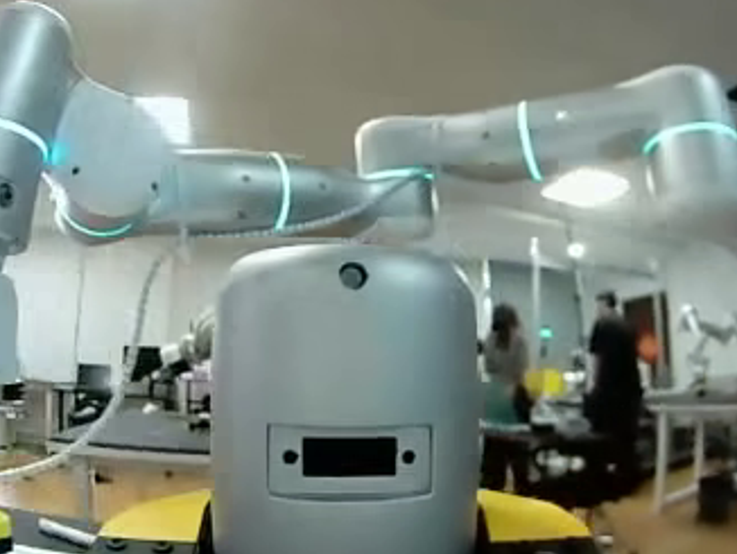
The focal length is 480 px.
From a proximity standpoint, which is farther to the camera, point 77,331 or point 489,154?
point 77,331

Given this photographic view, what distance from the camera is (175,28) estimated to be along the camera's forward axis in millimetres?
2095

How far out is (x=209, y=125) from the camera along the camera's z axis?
10.178 ft

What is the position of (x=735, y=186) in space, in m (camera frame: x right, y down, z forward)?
(0.389, -0.098, 0.391)

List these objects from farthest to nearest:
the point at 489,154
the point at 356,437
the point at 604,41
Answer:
the point at 604,41 > the point at 489,154 > the point at 356,437

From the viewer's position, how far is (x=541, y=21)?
2.09 m

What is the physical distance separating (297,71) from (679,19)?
2.19m

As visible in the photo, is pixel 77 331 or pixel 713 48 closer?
pixel 713 48

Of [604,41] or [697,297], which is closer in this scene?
[604,41]

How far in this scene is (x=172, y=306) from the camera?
4418mm

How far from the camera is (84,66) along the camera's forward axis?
2242 millimetres

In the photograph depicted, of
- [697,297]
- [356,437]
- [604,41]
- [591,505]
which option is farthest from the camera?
[697,297]

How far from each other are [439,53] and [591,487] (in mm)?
2386

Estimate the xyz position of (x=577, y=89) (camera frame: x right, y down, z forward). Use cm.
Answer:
(131.2, -117.8, 263.7)

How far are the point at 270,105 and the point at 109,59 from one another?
1.08m

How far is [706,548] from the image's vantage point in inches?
67.51

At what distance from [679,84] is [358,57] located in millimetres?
2331

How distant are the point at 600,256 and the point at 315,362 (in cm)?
542.3

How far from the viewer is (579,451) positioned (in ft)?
6.03

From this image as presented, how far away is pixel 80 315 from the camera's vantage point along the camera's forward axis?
13.435ft

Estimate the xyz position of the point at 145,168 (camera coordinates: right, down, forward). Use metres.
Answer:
(-0.175, -0.087, 0.344)

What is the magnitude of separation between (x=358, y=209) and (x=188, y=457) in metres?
1.03

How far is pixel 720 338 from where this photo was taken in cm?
297.8
